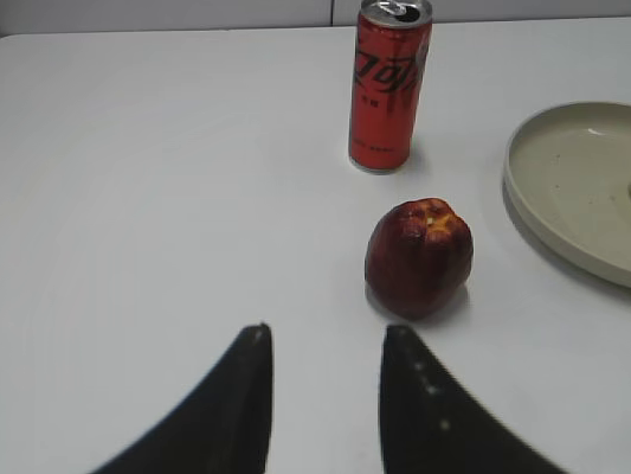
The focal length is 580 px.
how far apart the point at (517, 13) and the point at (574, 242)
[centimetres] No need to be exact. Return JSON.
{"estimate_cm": 38}
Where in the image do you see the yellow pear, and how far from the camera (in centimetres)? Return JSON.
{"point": null, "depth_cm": null}
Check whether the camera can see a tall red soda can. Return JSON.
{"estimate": true}
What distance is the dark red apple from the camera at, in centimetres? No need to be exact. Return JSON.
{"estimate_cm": 34}
